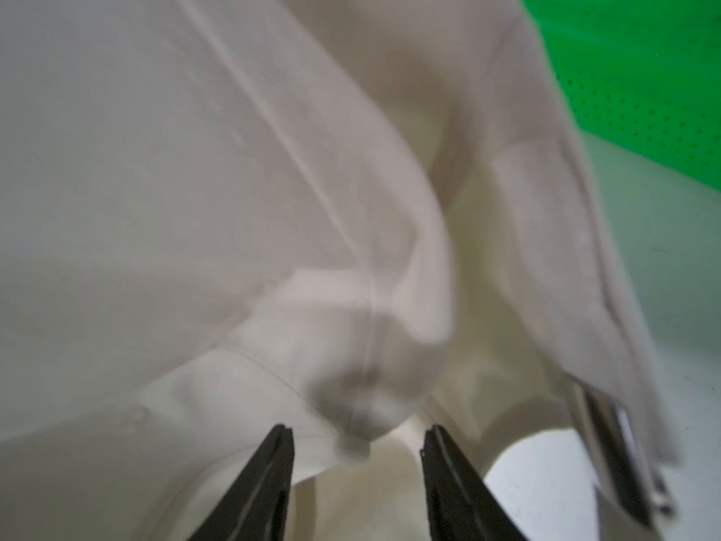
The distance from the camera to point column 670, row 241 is 19.7 cm.
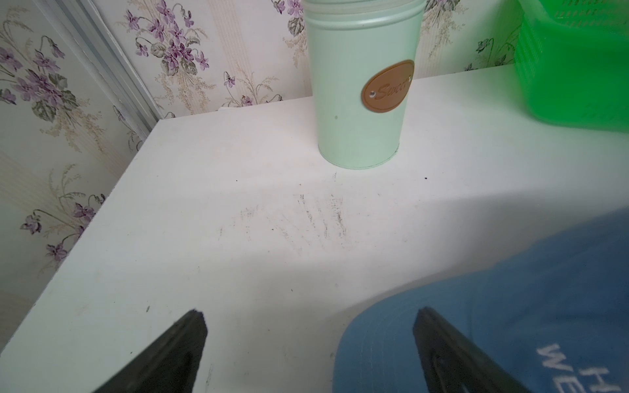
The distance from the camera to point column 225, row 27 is 35.5 cm.
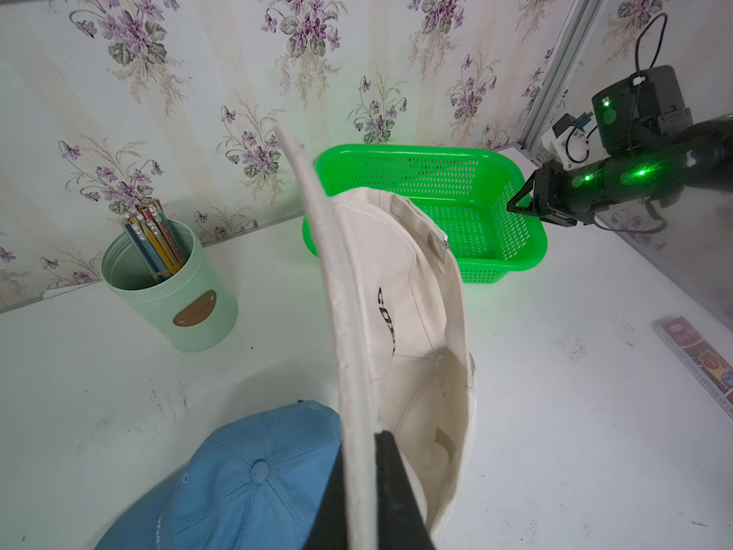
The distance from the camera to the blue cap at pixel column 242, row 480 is 27.9 cm.
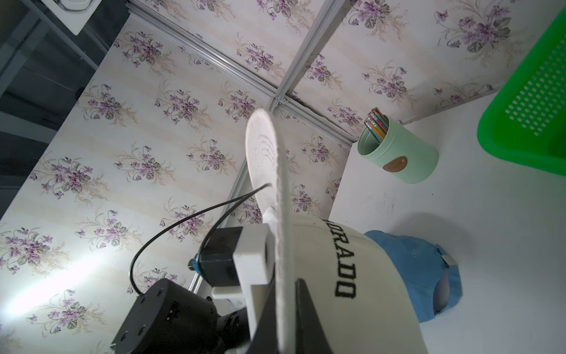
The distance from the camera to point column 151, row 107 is 67.9 cm.
